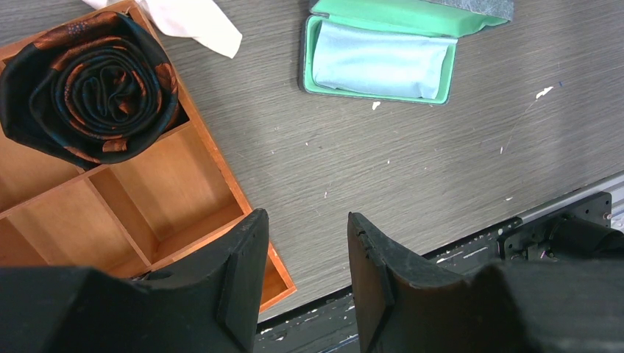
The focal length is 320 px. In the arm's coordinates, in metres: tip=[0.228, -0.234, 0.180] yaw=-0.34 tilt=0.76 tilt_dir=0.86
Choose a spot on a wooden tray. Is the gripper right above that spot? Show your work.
Wooden tray: at (120, 217)
Where the gripper would land: (252, 168)
Error right in the picture ~ -0.106 m
Error up in the picture ~ -0.027 m
Picture right, in the arm's axes = (cos(yaw), sin(yaw)) = (cos(-0.34), sin(-0.34)) = (0.943, -0.333)
Picture up, in the arm's axes = (-sin(yaw), cos(yaw)) = (0.333, 0.943)
Move = error right * picture right + error up * picture up = -0.106 * (0.943, -0.333) + (-0.027) * (0.333, 0.943) = (-0.109, 0.010) m
New position = tip + move = (0.228, -0.234) + (-0.109, 0.010) = (0.119, -0.224) m
Distance to move = sqrt((-0.109)**2 + 0.010**2) = 0.109 m
Lined up (within 0.02 m)? 0.109 >= 0.02, so no
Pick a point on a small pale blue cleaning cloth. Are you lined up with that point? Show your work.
Small pale blue cleaning cloth: at (369, 62)
Where the gripper would land: (252, 168)
Error right in the picture ~ 0.115 m
Error up in the picture ~ 0.101 m
Picture right, in the arm's axes = (cos(yaw), sin(yaw)) = (cos(-0.34), sin(-0.34)) = (0.943, -0.333)
Picture up, in the arm's axes = (-sin(yaw), cos(yaw)) = (0.333, 0.943)
Move = error right * picture right + error up * picture up = 0.115 * (0.943, -0.333) + 0.101 * (0.333, 0.943) = (0.142, 0.057) m
New position = tip + move = (0.228, -0.234) + (0.142, 0.057) = (0.370, -0.177) m
Distance to move = sqrt(0.142**2 + 0.057**2) = 0.153 m
Lined up (within 0.02 m)? 0.153 >= 0.02, so no
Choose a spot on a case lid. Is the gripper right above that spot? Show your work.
Case lid: at (455, 18)
Where the gripper would land: (252, 168)
Error right in the picture ~ 0.168 m
Error up in the picture ~ 0.131 m
Picture right, in the arm's axes = (cos(yaw), sin(yaw)) = (cos(-0.34), sin(-0.34)) = (0.943, -0.333)
Picture up, in the arm's axes = (-sin(yaw), cos(yaw)) = (0.333, 0.943)
Move = error right * picture right + error up * picture up = 0.168 * (0.943, -0.333) + 0.131 * (0.333, 0.943) = (0.202, 0.068) m
New position = tip + move = (0.228, -0.234) + (0.202, 0.068) = (0.430, -0.166) m
Distance to move = sqrt(0.202**2 + 0.068**2) = 0.213 m
Lined up (within 0.02 m)? 0.213 >= 0.02, so no
